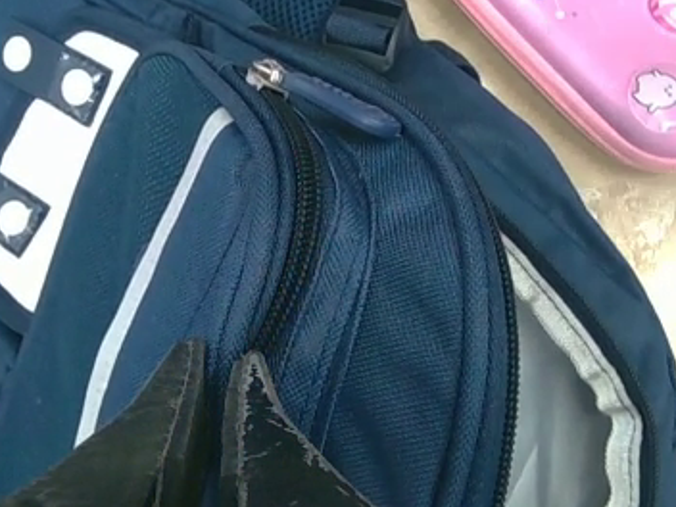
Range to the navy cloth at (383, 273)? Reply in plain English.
Its depth is about 195 mm.
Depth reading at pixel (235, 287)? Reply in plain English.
About 175 mm.
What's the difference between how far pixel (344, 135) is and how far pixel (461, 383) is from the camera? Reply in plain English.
Around 29 mm deeper.
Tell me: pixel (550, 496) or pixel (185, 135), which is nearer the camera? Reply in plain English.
Should be pixel (185, 135).
